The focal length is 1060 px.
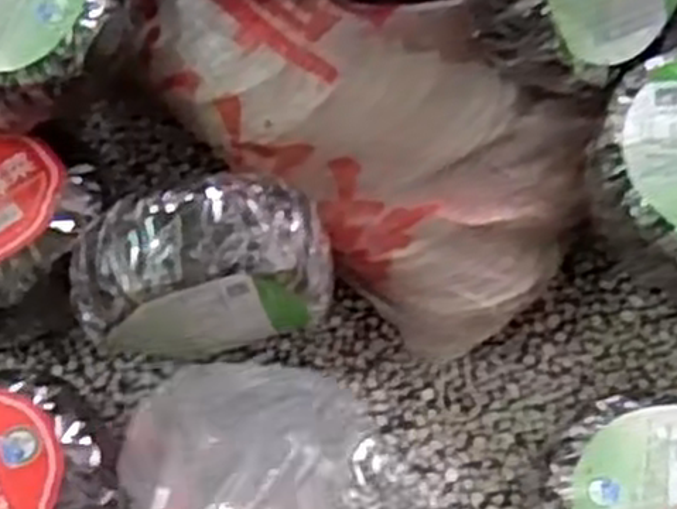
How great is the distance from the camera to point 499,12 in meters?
0.808

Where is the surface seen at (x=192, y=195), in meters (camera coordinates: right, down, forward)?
(-0.101, -0.040, 0.732)

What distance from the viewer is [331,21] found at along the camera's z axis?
84.6 cm

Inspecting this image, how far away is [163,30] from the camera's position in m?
0.891

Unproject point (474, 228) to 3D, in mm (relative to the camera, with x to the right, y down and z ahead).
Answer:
(104, -19, 847)

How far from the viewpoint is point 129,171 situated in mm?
942

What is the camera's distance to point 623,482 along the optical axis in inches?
29.55

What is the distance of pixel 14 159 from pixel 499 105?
0.386 meters

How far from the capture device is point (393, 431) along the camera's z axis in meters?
0.857

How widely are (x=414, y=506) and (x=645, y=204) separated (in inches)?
11.08

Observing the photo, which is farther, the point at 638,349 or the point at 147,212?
the point at 638,349

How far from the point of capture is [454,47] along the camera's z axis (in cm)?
86.8

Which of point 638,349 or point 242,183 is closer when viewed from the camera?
point 242,183

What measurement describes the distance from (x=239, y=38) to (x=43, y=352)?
301mm

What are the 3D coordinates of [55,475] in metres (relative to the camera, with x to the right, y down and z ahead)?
(-0.201, 0.157, 0.729)

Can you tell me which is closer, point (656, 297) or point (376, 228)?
point (376, 228)

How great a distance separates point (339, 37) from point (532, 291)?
0.248 meters

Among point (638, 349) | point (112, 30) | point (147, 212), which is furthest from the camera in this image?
point (638, 349)

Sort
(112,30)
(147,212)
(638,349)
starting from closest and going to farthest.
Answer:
(147,212) < (112,30) < (638,349)

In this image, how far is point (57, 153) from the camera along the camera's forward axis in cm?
85.9

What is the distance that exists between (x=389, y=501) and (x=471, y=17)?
0.376 meters

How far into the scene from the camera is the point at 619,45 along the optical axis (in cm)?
83.5

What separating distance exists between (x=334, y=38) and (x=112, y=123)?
0.809ft
